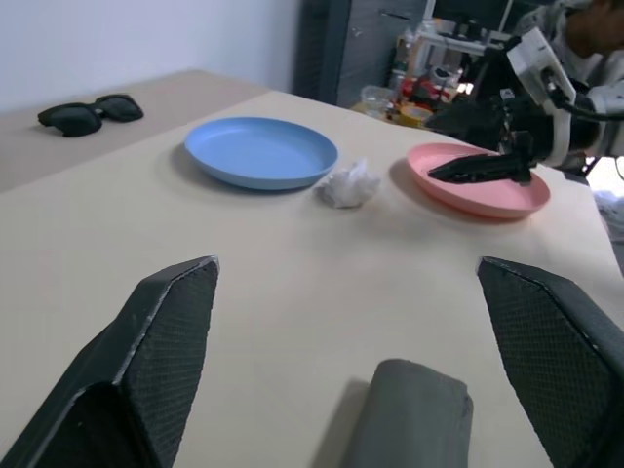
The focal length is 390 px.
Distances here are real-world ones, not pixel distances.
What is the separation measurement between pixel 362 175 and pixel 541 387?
371 millimetres

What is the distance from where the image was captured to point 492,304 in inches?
3.78

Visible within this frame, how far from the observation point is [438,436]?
19.7cm

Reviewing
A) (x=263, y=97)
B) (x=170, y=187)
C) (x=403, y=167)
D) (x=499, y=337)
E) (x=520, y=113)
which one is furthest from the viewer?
(x=263, y=97)

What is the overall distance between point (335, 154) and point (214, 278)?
425 millimetres

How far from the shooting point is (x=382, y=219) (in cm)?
43.1

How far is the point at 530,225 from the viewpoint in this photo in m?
0.47

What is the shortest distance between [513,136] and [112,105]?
20.72 inches

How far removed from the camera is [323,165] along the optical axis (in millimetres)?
502

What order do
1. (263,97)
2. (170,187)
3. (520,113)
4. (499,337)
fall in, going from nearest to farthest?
1. (499,337)
2. (520,113)
3. (170,187)
4. (263,97)

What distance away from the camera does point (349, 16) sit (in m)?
1.08

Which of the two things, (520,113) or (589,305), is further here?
(520,113)

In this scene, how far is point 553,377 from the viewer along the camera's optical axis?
0.07 m

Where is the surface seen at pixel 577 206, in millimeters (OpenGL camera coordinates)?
(372, 47, -540)

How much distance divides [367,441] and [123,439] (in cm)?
16.1

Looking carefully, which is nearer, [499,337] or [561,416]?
[561,416]

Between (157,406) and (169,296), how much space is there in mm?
19

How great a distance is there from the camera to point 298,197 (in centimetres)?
44.8

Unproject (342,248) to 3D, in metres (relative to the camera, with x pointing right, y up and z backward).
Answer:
(0.029, -0.009, -0.376)

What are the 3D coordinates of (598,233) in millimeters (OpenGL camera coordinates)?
(358, 7, -482)

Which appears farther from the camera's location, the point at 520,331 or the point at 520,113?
the point at 520,113

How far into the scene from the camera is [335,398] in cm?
24.2

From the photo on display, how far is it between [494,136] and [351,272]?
189mm
